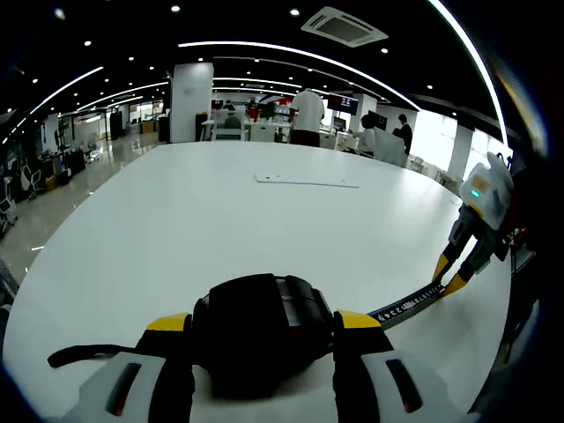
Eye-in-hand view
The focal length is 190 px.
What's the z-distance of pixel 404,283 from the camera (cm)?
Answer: Around 19.4 cm.
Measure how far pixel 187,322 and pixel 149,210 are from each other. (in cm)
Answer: I get 26.6 cm.
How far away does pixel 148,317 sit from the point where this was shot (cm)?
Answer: Its depth is about 12.9 cm.
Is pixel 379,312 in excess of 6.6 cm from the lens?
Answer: Yes.
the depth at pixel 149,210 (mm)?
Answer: Depth: 277 mm.
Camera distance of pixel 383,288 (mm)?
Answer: About 187 mm from the camera.
